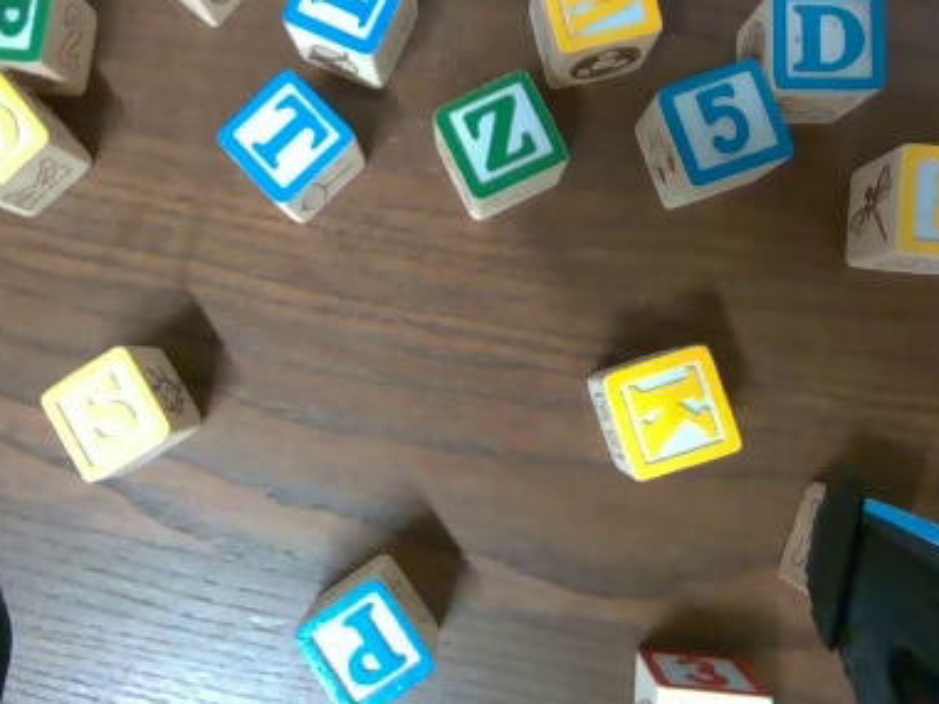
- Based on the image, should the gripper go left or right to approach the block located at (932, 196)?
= right
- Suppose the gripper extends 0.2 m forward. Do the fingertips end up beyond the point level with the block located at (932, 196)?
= yes
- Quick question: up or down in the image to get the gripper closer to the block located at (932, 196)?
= up
